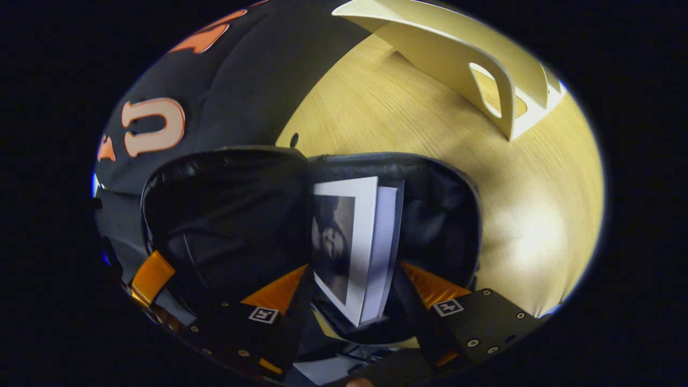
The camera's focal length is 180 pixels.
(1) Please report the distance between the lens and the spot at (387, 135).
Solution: ~24.6 centimetres
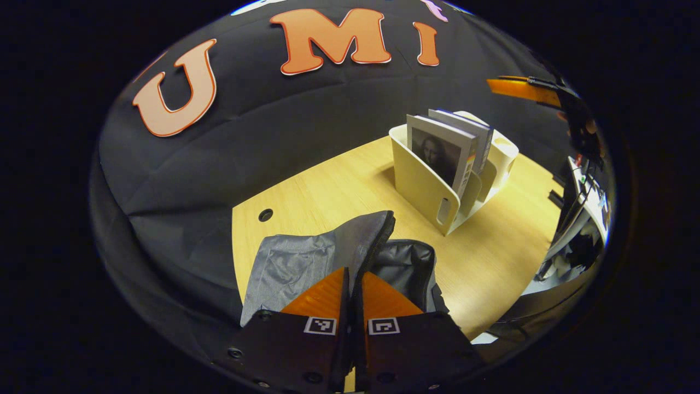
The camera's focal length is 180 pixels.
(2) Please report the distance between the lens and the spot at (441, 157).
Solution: ~30.8 centimetres
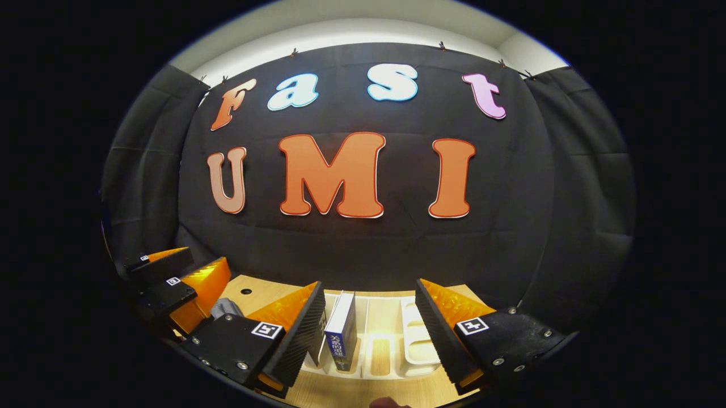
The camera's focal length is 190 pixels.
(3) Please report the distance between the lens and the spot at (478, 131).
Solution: ~51.0 centimetres
